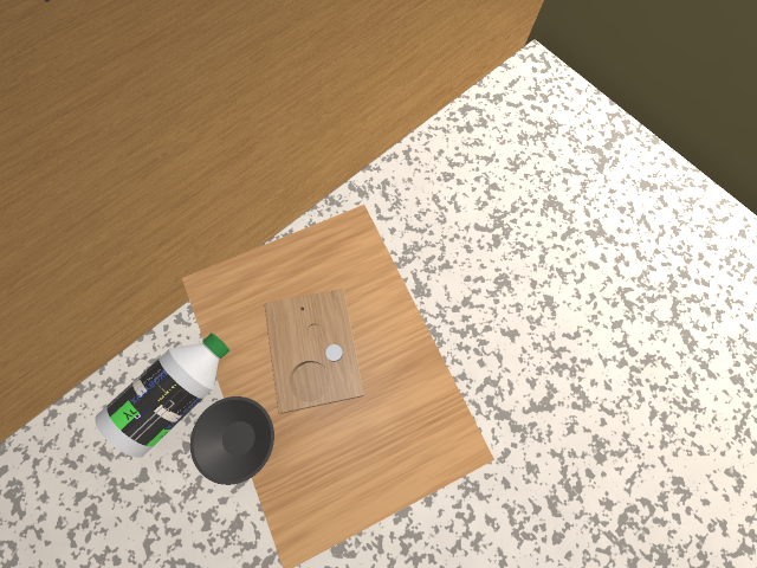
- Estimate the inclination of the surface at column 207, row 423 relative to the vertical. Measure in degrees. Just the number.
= 44
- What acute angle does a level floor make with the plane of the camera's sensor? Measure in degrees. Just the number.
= 18
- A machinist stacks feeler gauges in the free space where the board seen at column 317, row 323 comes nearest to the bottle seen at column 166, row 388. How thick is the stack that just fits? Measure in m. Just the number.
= 0.05
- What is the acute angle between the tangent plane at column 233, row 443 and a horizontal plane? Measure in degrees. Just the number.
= 0
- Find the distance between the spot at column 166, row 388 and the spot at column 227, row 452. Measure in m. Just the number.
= 0.11
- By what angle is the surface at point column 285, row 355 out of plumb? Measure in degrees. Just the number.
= 90
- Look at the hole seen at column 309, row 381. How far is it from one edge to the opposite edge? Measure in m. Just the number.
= 0.05
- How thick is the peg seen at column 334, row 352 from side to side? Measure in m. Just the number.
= 0.02
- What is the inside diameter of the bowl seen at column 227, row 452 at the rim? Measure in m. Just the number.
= 0.09
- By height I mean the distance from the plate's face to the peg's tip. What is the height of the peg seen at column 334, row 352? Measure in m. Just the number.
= 0.01
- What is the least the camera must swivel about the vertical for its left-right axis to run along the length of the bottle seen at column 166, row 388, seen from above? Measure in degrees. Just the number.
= 47
